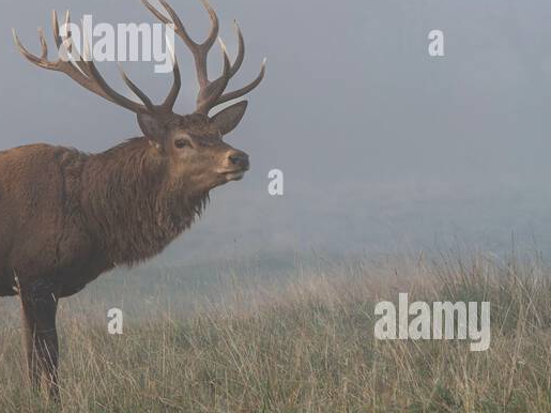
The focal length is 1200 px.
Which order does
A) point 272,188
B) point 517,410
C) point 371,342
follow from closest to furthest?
point 517,410
point 371,342
point 272,188

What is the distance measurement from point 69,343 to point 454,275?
13.3 feet

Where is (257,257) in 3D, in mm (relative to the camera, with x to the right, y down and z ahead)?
(-333, 886, 21301)

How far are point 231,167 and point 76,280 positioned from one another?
1476 millimetres

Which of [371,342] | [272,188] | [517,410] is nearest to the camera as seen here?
[517,410]

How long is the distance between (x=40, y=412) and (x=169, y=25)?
120 inches

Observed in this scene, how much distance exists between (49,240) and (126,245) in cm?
61

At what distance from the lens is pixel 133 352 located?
34.7 feet

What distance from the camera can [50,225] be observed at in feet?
28.5

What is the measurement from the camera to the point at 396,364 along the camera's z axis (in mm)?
9681

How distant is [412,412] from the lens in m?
7.55

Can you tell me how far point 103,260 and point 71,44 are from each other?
1661 mm

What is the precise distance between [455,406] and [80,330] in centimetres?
430

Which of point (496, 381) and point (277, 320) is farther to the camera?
point (277, 320)

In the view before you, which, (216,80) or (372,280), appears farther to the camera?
(372,280)

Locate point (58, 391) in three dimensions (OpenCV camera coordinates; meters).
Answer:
(-1.51, 1.29, 8.37)

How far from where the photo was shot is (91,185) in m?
8.88

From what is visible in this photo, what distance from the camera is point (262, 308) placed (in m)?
12.9

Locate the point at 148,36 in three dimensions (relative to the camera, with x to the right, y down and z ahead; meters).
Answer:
(-1.50, -2.00, 14.05)

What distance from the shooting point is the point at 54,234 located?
342 inches

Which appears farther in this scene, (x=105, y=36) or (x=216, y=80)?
(x=105, y=36)

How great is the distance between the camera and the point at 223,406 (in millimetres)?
8071

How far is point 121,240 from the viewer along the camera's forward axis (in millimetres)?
8935
